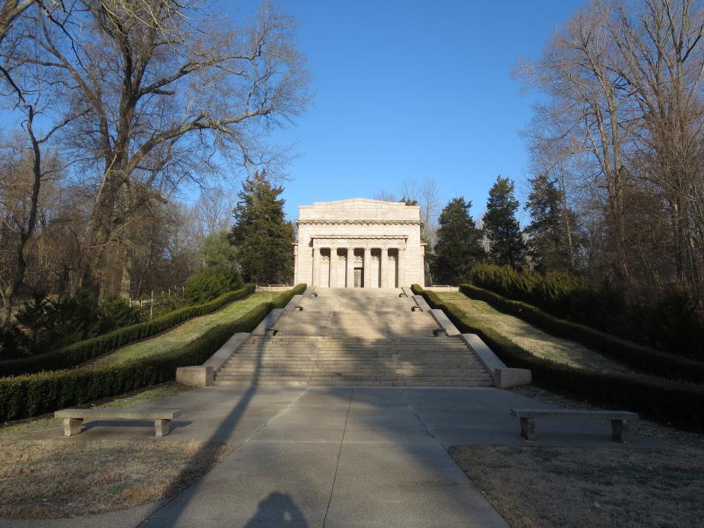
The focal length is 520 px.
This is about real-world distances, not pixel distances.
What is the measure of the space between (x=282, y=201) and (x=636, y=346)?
44.2m

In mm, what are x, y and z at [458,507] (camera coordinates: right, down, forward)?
(960, 2195, 4660)

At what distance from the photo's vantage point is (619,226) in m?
22.7

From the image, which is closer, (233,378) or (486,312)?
(233,378)

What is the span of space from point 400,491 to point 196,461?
2.58m

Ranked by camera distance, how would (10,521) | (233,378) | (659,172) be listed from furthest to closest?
(659,172), (233,378), (10,521)

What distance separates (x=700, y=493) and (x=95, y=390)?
1070 centimetres

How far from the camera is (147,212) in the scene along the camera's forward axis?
26.2 metres

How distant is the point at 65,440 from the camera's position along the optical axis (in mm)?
7400

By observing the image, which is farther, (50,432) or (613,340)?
(613,340)

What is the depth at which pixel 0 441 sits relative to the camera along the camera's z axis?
294 inches

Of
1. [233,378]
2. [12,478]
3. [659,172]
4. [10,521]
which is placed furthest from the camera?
[659,172]

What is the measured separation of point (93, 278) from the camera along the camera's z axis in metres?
22.2

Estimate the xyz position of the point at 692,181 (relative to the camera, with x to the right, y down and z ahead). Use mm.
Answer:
(10951, -2666, 16556)

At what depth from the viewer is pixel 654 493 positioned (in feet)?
16.9

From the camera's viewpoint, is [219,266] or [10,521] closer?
[10,521]

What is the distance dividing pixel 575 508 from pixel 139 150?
23180 millimetres

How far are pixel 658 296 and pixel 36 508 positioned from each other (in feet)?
63.0

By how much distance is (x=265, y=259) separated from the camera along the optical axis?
157 feet

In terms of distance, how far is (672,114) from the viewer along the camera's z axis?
19.4m

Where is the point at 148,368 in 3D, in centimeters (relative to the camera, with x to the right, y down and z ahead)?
(-520, 267, 1328)

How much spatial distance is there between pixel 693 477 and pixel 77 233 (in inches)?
974

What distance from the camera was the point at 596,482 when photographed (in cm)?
548
